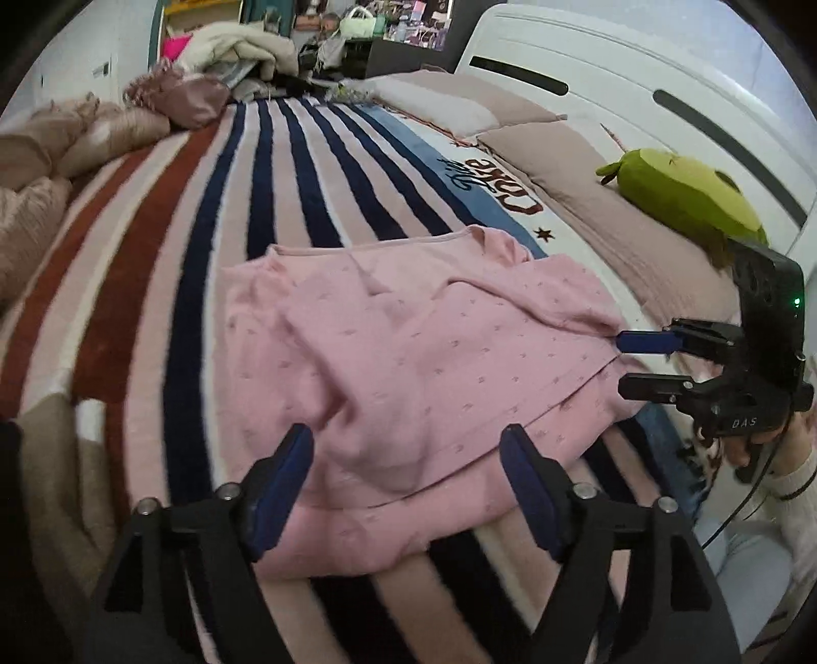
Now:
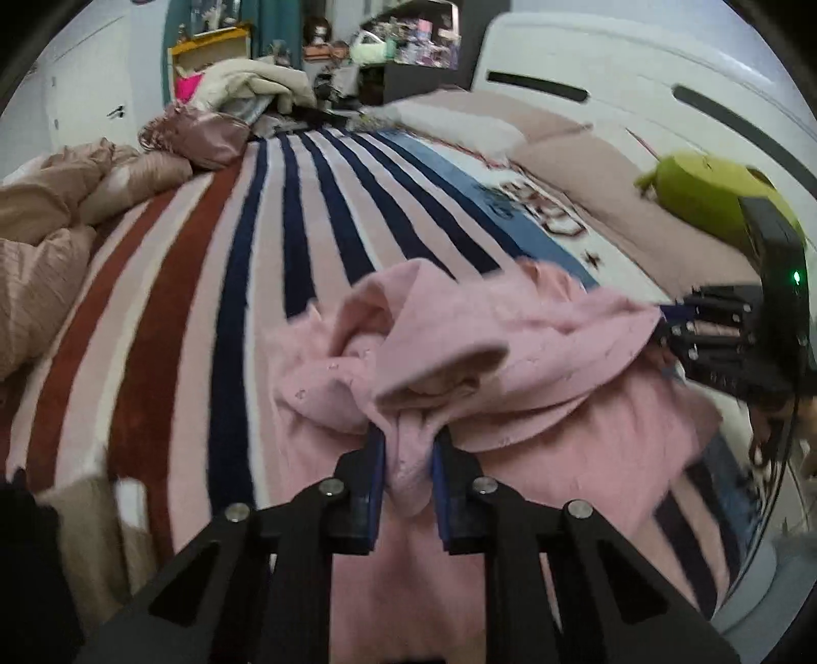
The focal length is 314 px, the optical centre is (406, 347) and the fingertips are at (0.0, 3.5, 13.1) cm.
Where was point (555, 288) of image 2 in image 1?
[499, 251]
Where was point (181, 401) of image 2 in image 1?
[143, 331]
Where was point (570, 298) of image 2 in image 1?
[515, 263]
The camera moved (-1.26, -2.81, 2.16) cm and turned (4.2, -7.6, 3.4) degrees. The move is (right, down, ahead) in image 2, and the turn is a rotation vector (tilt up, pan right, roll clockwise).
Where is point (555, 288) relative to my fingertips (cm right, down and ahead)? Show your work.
Match in image 1: (499, 251)
Lens distortion: too large to triangulate
Depth by eye: about 29.1 cm
Right of the camera: about 15.3 cm
Down from the camera: about -5.9 cm
From the fingertips = (right, down, depth) - fingertips = (15.3, -5.9, 29.1) - (0.0, 3.5, 13.1) = (15.3, -9.4, 16.0) cm
If I closed now, would that point be between the fingertips? no
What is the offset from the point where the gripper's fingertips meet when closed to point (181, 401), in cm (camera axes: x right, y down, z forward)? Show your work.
Match in image 1: (143, 331)
Lens distortion: too large to triangulate
Depth by eye: about 19.3 cm
Right of the camera: about -17.3 cm
Down from the camera: about 4.2 cm
From the fingertips = (right, down, depth) - fingertips = (-17.3, 4.2, 19.3) - (0.0, 3.5, 13.1) = (-17.3, 0.7, 6.2) cm
If I closed now, would that point be between the fingertips? no
